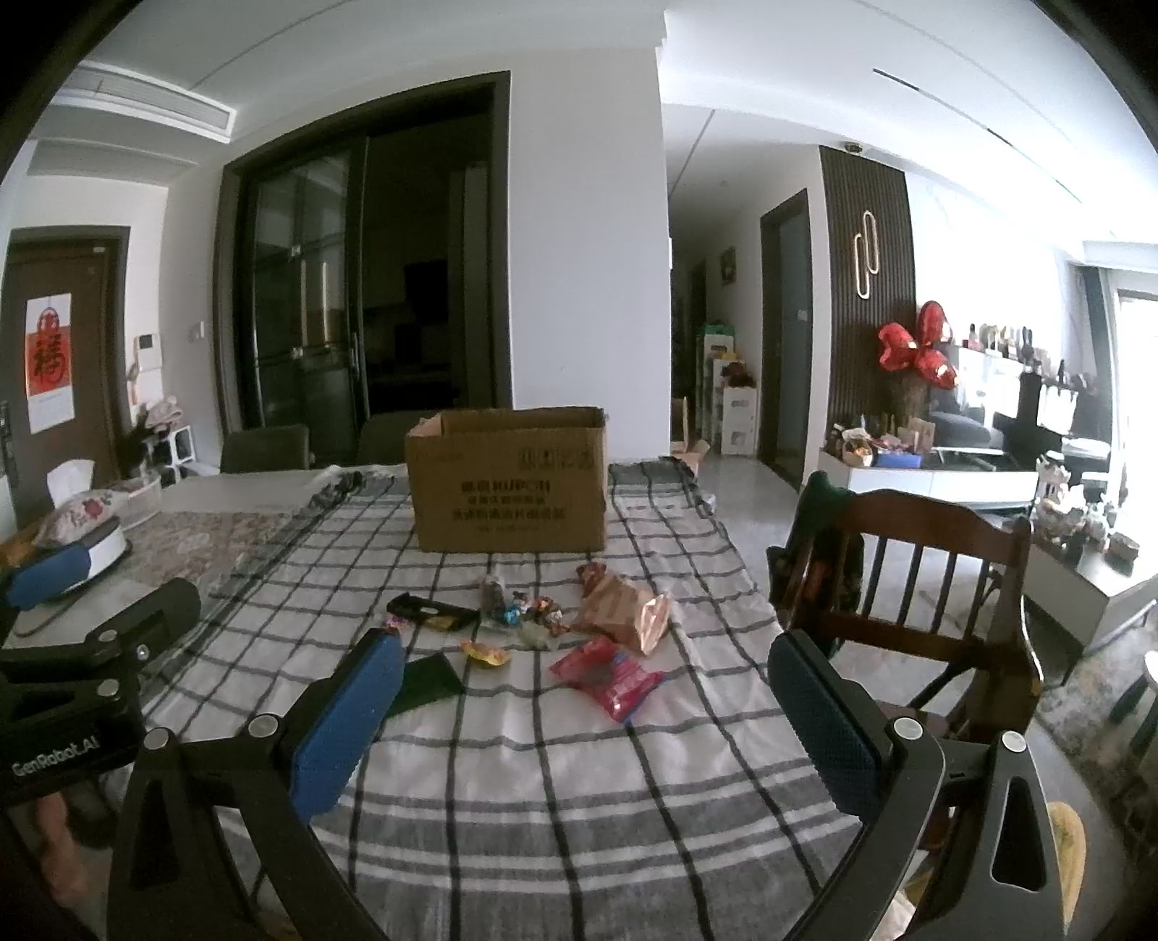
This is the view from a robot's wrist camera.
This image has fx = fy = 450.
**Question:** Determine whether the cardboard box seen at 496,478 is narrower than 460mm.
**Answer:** yes

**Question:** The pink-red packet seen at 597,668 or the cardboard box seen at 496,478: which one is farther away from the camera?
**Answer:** the cardboard box

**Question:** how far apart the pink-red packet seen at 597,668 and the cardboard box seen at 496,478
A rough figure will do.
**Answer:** 0.25m

